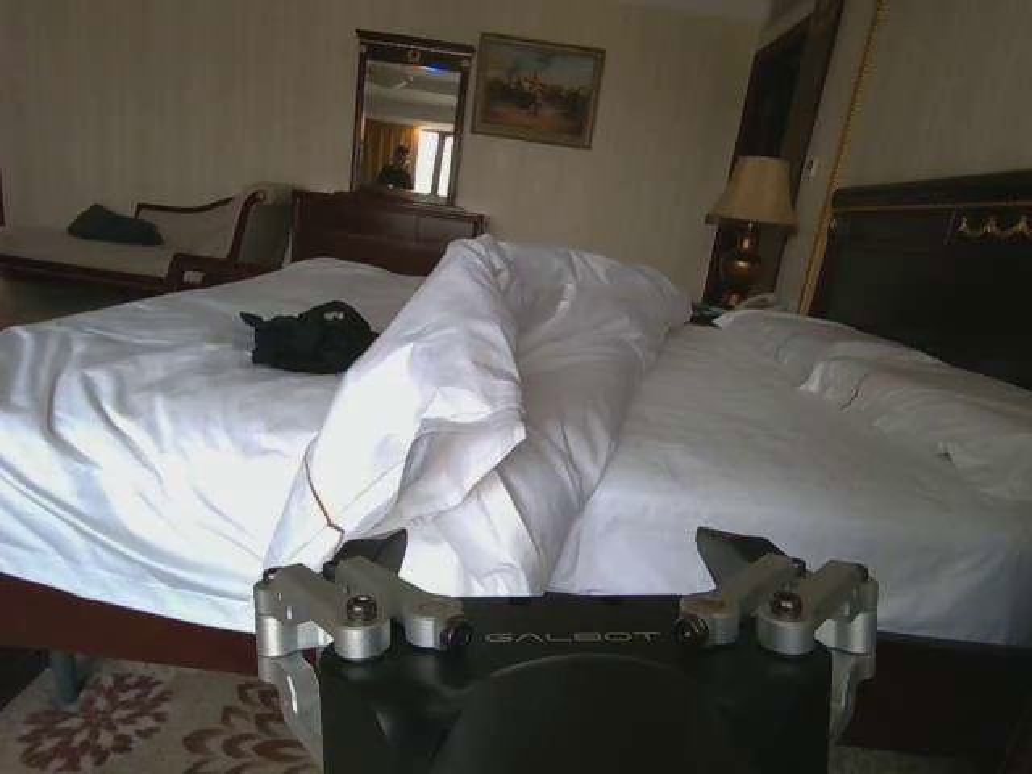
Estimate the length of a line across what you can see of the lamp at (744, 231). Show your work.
Physical size: about 57.2 cm
Edges: (721, 275), (782, 160)
Size in the image = sqrt((782 - 721)^2 + (275 - 160)^2) = 130 px
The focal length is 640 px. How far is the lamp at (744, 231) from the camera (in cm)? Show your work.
Distance = focal length * physical size / size in the image = 640 * 57.2 / 130 = 281.6 cm
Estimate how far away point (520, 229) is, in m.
4.251
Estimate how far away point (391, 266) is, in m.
3.860
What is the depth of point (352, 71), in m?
3.991
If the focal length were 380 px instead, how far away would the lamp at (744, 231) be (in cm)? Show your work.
Distance = focal length * physical size / size in the image = 380 * 57.2 / 130 = 167.2 cm
